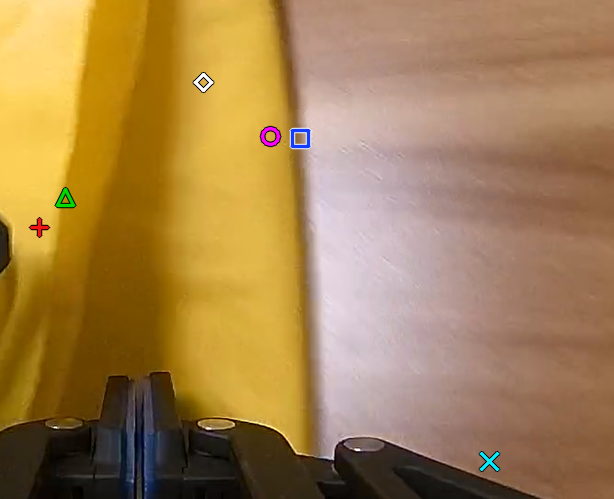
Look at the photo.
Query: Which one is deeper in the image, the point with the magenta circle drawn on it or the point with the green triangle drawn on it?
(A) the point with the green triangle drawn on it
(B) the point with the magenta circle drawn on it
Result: (B) the point with the magenta circle drawn on it
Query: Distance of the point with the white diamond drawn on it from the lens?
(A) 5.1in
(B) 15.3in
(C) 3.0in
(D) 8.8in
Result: (D) 8.8in
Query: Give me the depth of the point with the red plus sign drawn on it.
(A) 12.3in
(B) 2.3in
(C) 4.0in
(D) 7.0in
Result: (D) 7.0in
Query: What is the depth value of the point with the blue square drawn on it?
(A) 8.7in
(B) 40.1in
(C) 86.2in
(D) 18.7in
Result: (A) 8.7in
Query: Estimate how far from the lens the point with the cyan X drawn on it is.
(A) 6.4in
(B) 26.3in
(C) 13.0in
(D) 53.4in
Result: (A) 6.4in
